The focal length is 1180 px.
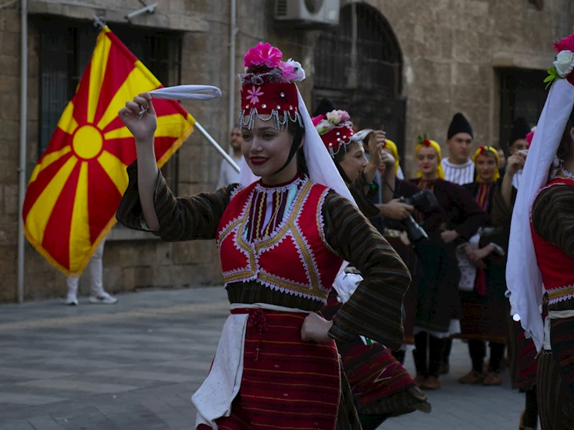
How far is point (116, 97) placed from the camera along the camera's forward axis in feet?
30.1

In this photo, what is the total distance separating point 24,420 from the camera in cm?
700

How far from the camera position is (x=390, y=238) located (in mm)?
8553

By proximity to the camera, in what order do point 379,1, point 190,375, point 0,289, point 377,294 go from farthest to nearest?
point 379,1 → point 0,289 → point 190,375 → point 377,294

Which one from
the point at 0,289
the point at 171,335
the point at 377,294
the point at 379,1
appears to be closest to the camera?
the point at 377,294

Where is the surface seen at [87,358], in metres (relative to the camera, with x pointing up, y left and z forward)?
(-1.15, 1.59, 9.43)

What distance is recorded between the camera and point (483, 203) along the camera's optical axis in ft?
31.0

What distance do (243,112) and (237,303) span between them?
64 cm

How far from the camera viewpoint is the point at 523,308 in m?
4.27

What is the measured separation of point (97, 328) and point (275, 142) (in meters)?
7.69

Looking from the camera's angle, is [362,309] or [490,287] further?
[490,287]

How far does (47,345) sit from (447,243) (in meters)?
3.58

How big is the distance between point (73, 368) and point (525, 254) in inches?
212

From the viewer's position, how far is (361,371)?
5866 millimetres

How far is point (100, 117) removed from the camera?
9207mm

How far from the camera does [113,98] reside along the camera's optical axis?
30.2 ft

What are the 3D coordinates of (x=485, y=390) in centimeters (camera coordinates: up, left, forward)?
(-130, -147, 875)

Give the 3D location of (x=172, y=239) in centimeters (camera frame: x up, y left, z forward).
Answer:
(-8, 39, 402)

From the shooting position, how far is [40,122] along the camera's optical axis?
13.5 m

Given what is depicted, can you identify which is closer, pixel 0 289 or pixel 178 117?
pixel 178 117

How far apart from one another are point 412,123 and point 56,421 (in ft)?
43.5

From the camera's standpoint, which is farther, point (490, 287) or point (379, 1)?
point (379, 1)

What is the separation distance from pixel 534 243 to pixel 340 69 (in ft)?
46.3
